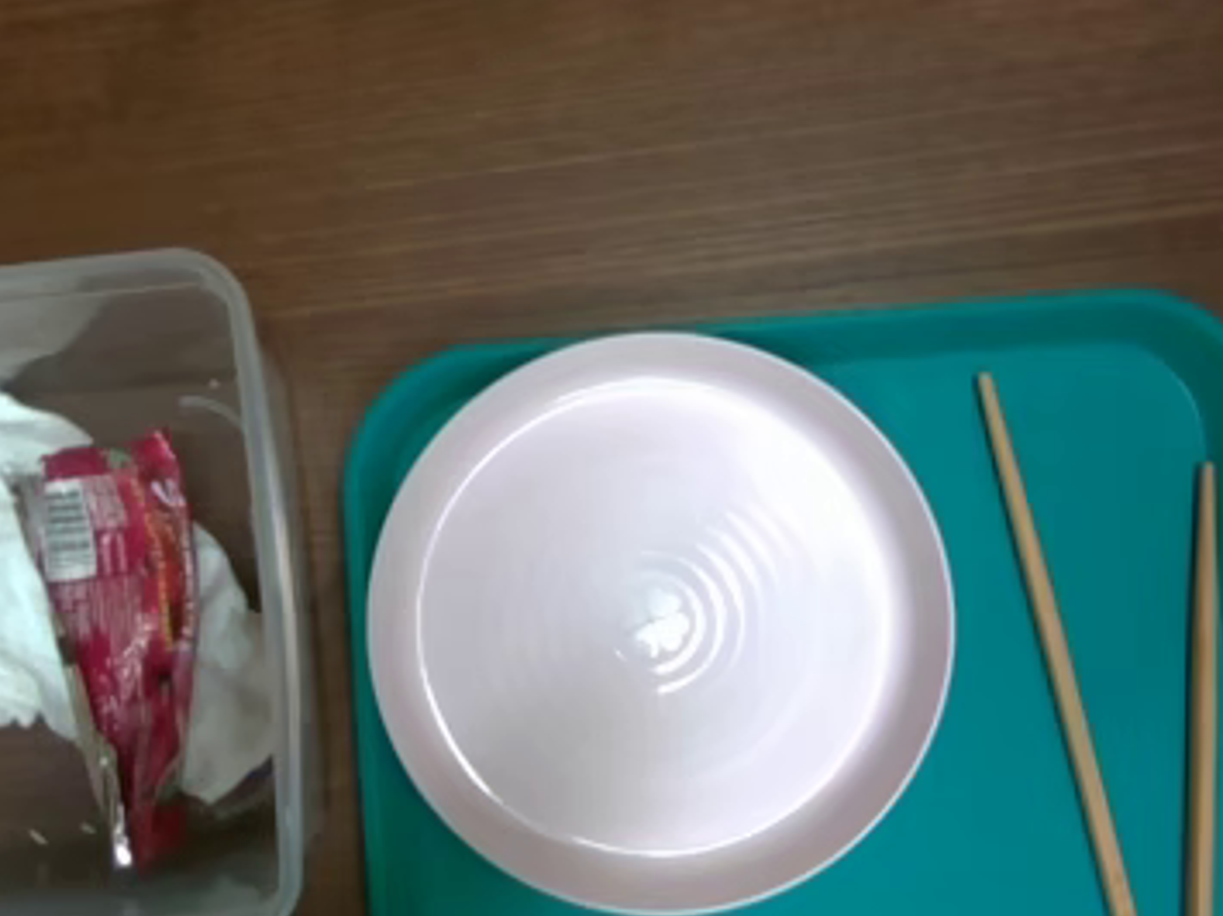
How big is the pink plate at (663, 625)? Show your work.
Actual span ≈ 18.9 cm
Edges: (370, 625), (952, 625)
Span in the image = 952 - 370 = 582 px
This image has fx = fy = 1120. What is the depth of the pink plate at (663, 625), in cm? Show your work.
Distance = focal length * actual span / span in the image = 1120 * 18.9 / 582 = 36.4 cm
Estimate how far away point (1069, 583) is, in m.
0.374
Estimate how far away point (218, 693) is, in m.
0.374
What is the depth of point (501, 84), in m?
0.394
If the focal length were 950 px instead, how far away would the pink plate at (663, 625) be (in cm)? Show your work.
Distance = focal length * actual span / span in the image = 950 * 18.9 / 582 = 30.9 cm
